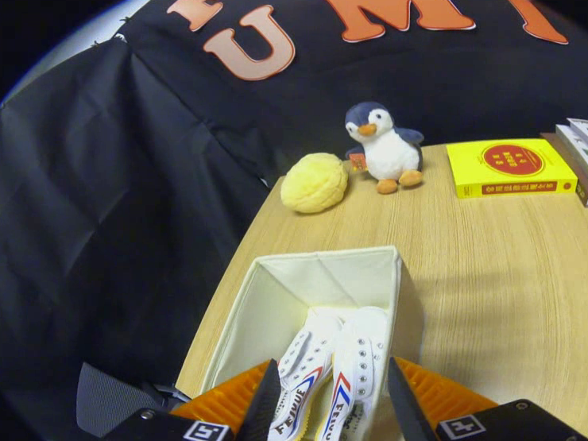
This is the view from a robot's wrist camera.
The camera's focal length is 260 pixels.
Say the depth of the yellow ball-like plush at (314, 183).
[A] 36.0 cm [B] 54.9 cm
[B] 54.9 cm
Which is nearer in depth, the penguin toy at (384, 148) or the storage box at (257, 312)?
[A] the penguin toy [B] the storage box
[B] the storage box
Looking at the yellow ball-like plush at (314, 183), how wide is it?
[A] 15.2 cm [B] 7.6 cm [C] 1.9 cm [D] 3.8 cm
[A] 15.2 cm
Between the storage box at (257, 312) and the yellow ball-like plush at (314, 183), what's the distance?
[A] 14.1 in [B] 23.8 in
[A] 14.1 in
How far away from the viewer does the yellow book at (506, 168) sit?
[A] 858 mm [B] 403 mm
[B] 403 mm
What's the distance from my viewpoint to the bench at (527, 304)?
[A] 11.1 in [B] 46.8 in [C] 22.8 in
[A] 11.1 in
